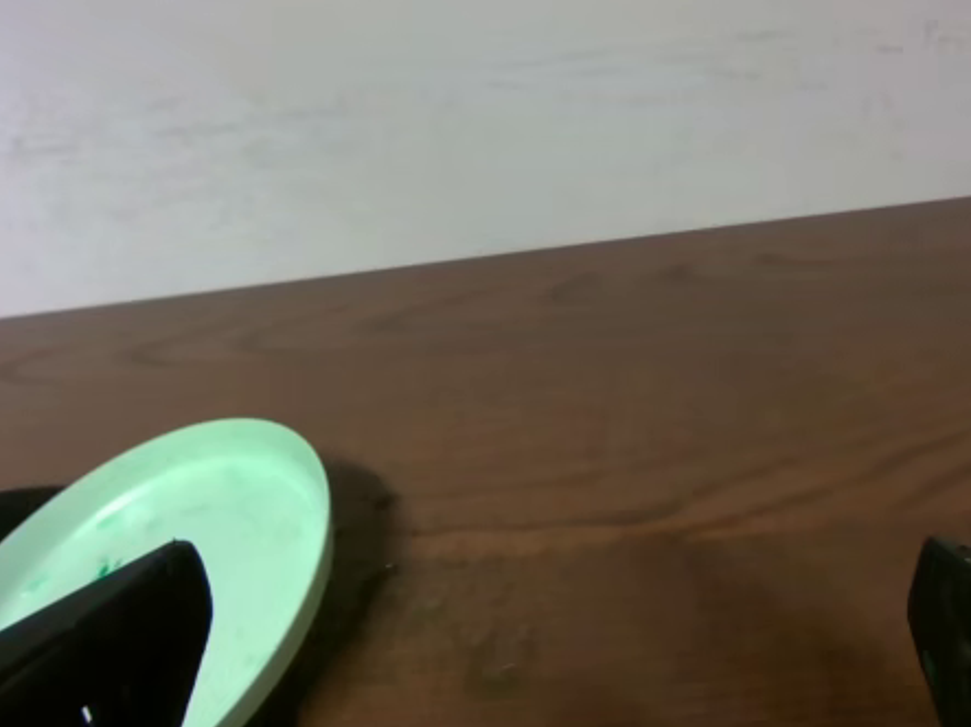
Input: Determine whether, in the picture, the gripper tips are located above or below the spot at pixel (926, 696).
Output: Above
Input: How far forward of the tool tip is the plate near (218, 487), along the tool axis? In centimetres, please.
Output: 21.0 cm
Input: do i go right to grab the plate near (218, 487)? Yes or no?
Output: No
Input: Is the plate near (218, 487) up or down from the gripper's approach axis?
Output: Down
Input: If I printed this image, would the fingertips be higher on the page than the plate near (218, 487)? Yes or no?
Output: No
